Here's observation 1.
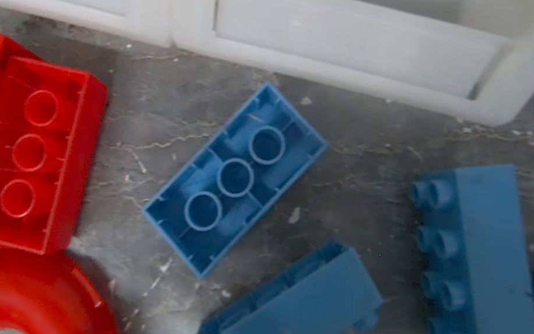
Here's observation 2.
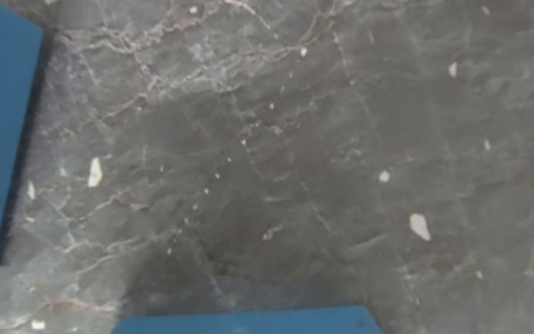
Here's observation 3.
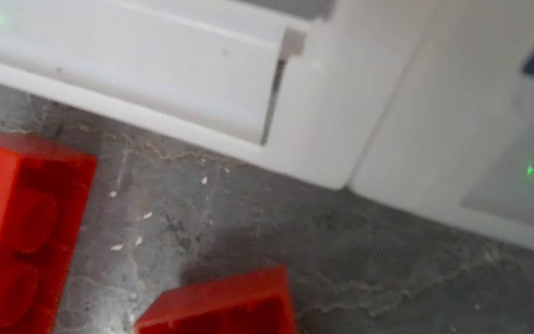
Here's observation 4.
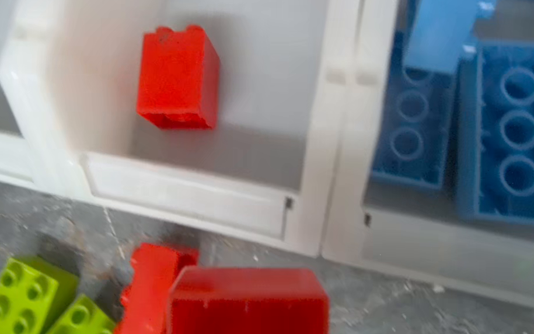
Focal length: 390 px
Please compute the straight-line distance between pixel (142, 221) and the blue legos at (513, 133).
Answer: I get 17.5 centimeters.
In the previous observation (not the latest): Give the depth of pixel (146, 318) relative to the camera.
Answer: 7.7 centimeters.
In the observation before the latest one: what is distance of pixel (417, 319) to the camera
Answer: Estimated at 10.0 centimeters.
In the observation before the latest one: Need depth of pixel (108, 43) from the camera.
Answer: Approximately 6.2 centimeters.
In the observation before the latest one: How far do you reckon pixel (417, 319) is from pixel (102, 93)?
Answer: Close to 8.7 centimeters.
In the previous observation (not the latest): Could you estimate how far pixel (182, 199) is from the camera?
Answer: Close to 10.2 centimeters.
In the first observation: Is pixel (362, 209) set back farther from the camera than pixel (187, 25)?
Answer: yes
